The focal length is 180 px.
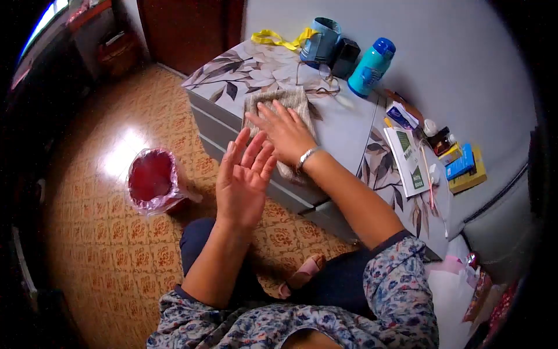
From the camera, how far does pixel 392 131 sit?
0.427 m

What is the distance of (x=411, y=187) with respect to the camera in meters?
0.374

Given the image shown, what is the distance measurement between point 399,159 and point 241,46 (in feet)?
1.967

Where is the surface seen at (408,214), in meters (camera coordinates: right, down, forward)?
(0.364, 0.113, 0.362)

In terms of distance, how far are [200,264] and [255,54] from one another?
570mm

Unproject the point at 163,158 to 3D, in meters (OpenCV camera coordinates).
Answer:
(-0.401, -0.050, 0.584)

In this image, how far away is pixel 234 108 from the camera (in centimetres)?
38.2

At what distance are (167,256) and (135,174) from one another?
39.9cm

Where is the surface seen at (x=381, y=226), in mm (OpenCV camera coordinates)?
(185, 91, 249)

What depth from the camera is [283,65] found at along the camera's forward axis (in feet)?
1.536

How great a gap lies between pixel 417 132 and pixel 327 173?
19.80 inches

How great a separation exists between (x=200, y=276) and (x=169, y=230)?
592 millimetres

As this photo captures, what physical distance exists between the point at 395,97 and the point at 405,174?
0.274 meters

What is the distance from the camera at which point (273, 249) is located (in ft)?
2.473

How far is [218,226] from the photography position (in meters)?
0.250

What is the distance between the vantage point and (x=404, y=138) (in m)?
0.432

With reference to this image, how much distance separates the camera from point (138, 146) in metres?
0.801

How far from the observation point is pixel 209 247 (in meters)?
0.251
